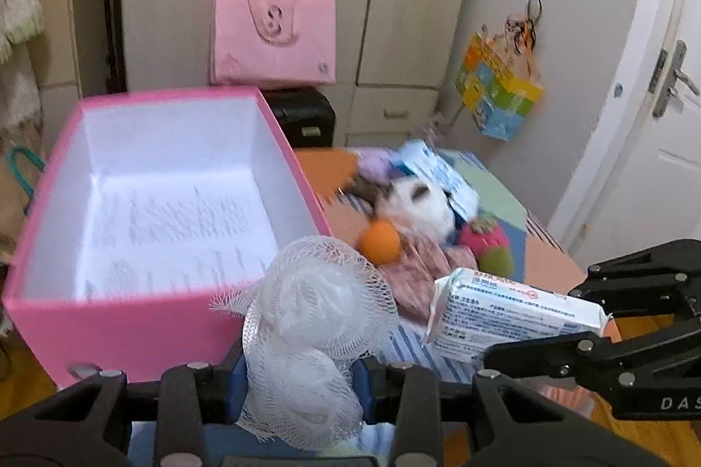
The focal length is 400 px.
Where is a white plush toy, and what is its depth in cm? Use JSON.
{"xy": [419, 202], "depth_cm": 37.7}
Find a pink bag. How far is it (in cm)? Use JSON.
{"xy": [274, 39], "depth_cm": 91.0}
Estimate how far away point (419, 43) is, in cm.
114.0
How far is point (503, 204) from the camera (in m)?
0.51
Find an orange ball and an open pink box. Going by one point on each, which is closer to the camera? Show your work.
Orange ball: pixel (379, 241), depth ≈ 37.6 cm
Open pink box: pixel (119, 320), depth ≈ 20.4 cm
Comparison: 20.4 < 37.6
Closer to the camera: open pink box
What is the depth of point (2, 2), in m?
0.64
